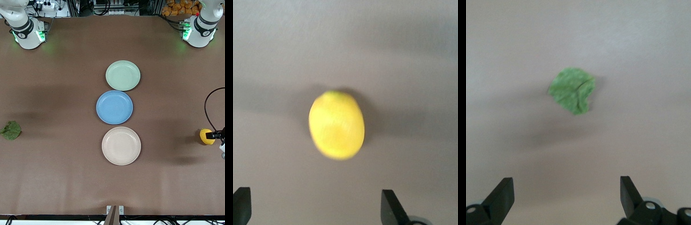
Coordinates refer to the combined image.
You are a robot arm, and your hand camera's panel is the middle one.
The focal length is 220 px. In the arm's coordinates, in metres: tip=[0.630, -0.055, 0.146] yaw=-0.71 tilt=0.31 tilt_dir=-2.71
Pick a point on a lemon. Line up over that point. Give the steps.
Lemon: pixel (336, 124)
Going straight down, the gripper lands at: (332, 141)
Gap right in the image: about 0.006 m
Gap up in the image: about 0.021 m
Image right, in the arm's axes = (cos(yaw), sin(yaw)) = (cos(-0.71), sin(-0.71)) = (0.758, -0.652)
Image up, in the arm's axes = (-sin(yaw), cos(yaw)) = (0.652, 0.758)
Move = gap right * image right + gap up * image up = 0.006 * (0.758, -0.652) + 0.021 * (0.652, 0.758) = (0.018, 0.012) m
New position = tip + move = (0.630, -0.055) + (0.018, 0.012) = (0.648, -0.043) m
Length of the move = sqrt(0.018^2 + 0.012^2) = 0.022 m
Lined up before the move (within 0.02 m)? 0.022 >= 0.02, so no
